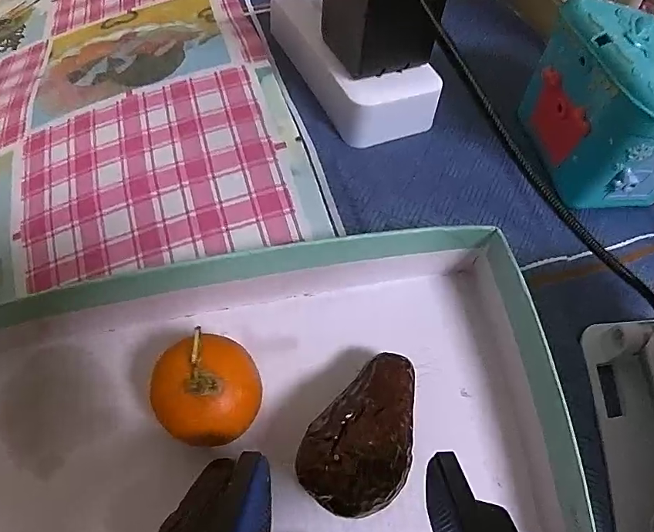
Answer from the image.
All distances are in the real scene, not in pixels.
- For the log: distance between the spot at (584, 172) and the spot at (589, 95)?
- roughly 3.7 cm
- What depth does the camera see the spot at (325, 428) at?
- roughly 13.0 cm
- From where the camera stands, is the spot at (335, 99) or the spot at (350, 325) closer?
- the spot at (350, 325)
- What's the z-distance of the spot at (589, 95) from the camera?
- roughly 16.6 cm
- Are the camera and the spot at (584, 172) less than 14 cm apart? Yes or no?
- no
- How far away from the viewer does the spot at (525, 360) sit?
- roughly 14.8 cm
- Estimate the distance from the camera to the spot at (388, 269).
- roughly 17.1 cm
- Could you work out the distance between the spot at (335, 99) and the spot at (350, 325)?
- roughly 10.4 cm
